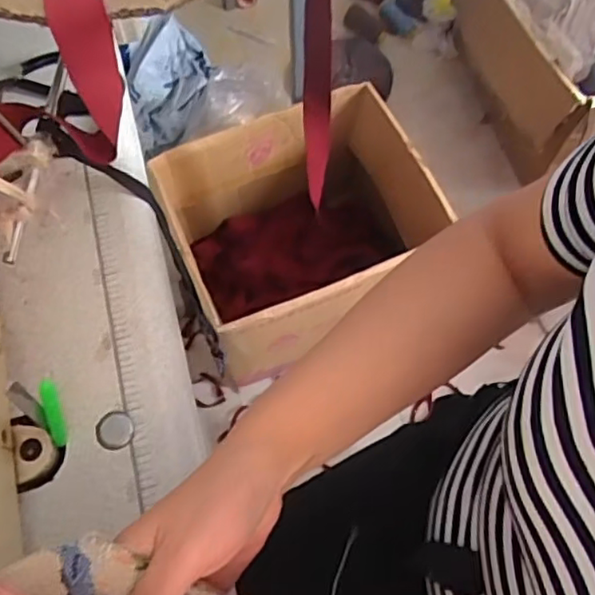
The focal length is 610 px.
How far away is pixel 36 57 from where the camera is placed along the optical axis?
0.493m

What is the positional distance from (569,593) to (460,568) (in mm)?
176

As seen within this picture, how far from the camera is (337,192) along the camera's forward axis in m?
1.233

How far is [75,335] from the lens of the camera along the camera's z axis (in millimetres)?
423

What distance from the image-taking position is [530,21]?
1156mm

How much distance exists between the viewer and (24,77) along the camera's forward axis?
505 mm

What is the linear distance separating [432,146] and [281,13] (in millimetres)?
434

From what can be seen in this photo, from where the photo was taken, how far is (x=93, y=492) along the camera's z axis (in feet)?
1.266

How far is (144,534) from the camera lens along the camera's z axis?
0.296m

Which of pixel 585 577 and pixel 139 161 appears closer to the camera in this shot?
pixel 585 577

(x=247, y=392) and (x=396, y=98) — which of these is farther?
(x=396, y=98)

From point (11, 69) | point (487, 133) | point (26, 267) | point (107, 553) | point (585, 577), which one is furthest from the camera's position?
point (487, 133)

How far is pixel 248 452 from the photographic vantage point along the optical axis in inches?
12.74

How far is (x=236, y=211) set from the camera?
1147mm

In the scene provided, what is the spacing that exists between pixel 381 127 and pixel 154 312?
65.6 centimetres

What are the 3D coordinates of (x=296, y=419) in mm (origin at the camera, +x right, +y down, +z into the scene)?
(-1, 67, 341)

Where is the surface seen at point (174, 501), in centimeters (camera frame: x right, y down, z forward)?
(-6.2, 10.2, 30.7)

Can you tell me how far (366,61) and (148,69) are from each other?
1.598 ft

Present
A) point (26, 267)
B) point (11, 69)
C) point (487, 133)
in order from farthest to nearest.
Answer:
point (487, 133), point (11, 69), point (26, 267)

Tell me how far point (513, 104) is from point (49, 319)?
1.006 metres

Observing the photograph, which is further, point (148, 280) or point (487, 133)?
point (487, 133)

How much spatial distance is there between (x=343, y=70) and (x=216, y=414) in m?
0.801

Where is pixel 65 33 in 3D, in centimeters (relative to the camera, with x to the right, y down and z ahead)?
(-13.8, -15.7, 35.6)
